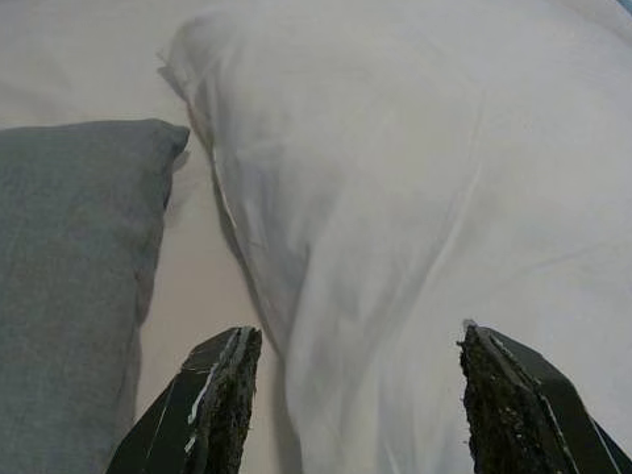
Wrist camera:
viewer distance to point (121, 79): 681 mm
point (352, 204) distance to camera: 325 mm
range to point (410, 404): 256 mm
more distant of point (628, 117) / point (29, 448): Point (628, 117)
